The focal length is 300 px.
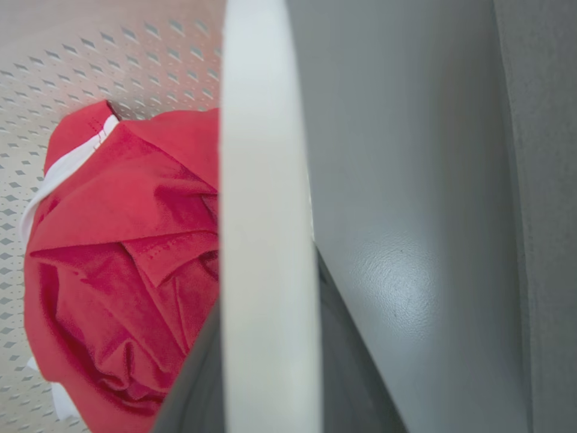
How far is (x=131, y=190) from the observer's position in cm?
13.4

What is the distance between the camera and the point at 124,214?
0.133m

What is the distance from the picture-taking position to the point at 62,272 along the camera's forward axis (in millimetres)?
143

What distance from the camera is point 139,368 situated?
13.8 centimetres

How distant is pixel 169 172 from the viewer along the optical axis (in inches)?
5.53

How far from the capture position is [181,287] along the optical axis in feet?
0.459

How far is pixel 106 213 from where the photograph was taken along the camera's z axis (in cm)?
13.4

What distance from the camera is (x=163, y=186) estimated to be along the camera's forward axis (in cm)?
13.5

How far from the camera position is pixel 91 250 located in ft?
0.461
